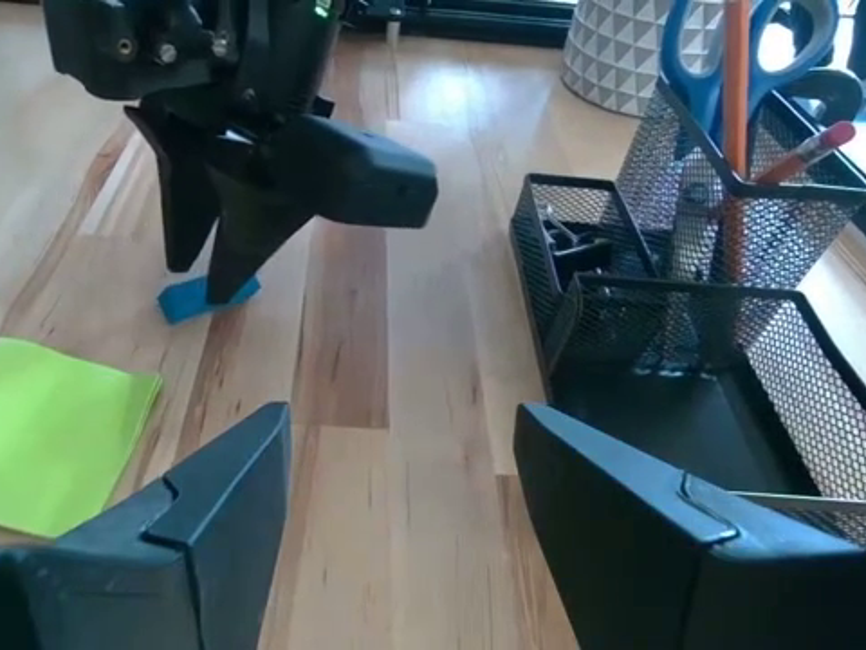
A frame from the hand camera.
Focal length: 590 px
Query: Suppose the gripper grabbed at its current spot and missed the scissors; from the camera's view, was the scissors to the right or left of the miss?
Result: Right.
Query: Pushing the scissors rightward: does that bring it nearer the image centre?
Result: No.
